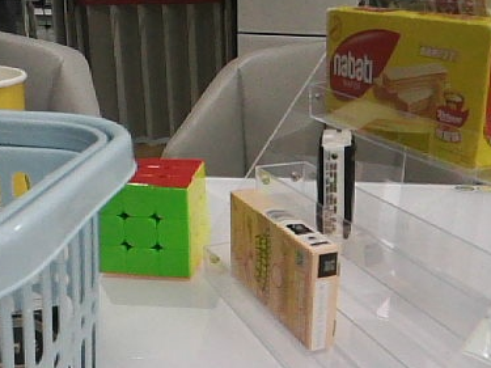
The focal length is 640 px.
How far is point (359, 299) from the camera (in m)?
0.582
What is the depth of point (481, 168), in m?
0.439
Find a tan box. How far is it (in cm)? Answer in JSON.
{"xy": [284, 263], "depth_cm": 51.2}
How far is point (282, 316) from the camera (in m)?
0.534
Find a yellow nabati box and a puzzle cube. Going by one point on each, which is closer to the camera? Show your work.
Yellow nabati box: pixel (430, 75), depth ≈ 45.5 cm
Puzzle cube: pixel (152, 220), depth ≈ 58.5 cm
Depths: 45.5 < 58.5
Answer: yellow nabati box
